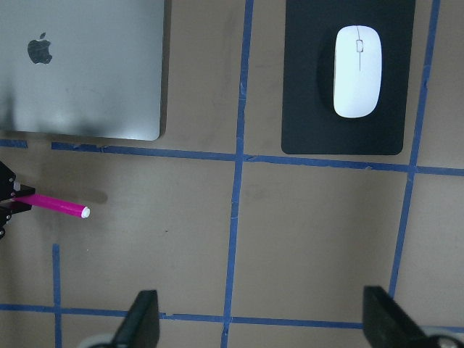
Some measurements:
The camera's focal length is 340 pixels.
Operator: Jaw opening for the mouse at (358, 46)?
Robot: The mouse at (358, 46) is roughly 0.059 m across.
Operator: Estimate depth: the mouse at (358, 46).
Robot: The camera is separated from the mouse at (358, 46) by 0.411 m.
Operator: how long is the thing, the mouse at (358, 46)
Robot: Along its longest axis, the mouse at (358, 46) measures 0.112 m.
